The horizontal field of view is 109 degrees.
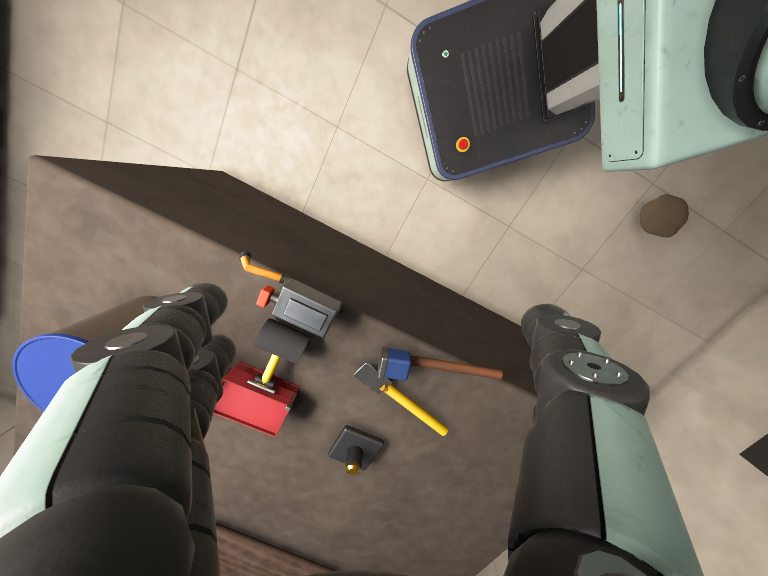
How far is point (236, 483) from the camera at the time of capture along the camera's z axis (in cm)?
92.3

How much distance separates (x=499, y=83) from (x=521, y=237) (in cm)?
66.8

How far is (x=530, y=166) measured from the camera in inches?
47.78

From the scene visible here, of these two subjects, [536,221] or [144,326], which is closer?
[144,326]

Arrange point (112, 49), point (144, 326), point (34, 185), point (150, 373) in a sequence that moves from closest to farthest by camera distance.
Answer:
point (150, 373), point (144, 326), point (34, 185), point (112, 49)

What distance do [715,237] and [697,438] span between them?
99.4cm

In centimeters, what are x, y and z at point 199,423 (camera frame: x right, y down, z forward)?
(-6.8, 5.0, 10.1)

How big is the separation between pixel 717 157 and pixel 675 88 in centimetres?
153.5

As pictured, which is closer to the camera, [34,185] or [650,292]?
[34,185]

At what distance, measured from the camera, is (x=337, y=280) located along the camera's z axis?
0.80 meters

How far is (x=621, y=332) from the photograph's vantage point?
1490 mm

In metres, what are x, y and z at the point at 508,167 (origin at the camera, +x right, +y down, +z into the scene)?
(0.553, -0.535, 1.217)

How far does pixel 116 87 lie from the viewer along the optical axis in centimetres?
114.6

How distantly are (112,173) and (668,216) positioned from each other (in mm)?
1980

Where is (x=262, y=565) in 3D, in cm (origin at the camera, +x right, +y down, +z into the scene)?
(-45.4, 103.7, 102.4)

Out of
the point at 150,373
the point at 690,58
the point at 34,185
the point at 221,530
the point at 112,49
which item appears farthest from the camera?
the point at 112,49

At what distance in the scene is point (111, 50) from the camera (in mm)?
1102

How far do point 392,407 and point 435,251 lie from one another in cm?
80.6

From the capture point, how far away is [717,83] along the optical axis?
0.25 m

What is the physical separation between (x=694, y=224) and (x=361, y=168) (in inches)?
61.99

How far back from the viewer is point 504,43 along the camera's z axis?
2.810 feet

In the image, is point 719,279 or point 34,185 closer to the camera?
point 34,185

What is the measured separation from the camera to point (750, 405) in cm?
126.3
